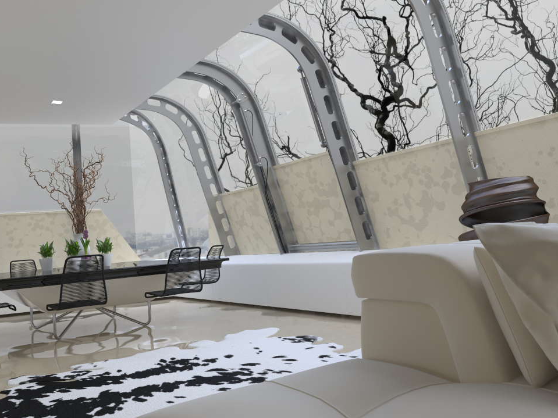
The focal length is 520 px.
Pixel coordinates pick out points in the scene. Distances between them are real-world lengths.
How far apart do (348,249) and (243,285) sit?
1.89m

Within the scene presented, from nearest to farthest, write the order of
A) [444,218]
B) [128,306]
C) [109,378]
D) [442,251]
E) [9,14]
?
[442,251] → [109,378] → [9,14] → [444,218] → [128,306]

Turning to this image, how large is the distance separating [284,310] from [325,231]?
1.18 meters

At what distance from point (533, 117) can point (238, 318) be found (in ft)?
12.9

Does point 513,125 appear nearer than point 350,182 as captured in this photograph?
Yes

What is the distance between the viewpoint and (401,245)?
566 centimetres

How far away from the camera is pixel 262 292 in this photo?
22.9ft

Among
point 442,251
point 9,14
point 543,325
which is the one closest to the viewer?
point 543,325

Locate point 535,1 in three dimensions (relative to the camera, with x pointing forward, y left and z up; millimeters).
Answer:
(3915, -1935, 1571)

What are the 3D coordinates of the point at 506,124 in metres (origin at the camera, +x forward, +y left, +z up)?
(4.38, -1.92, 0.72)

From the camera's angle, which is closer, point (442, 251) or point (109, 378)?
point (442, 251)

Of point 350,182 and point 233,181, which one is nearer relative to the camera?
point 350,182

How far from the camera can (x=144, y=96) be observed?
21.7 ft

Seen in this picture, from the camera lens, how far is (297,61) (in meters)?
5.55

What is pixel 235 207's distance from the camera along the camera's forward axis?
807 cm

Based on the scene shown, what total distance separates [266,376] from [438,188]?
262 cm

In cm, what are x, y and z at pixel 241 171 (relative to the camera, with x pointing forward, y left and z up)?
(774, 57, 57)

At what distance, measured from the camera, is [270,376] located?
3.47m

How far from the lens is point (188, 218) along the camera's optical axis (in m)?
9.59

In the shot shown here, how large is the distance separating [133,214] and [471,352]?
28.4 ft

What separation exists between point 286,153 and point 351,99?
56.1 inches

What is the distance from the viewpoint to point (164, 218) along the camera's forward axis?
9781 millimetres

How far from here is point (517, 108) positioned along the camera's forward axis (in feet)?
14.0
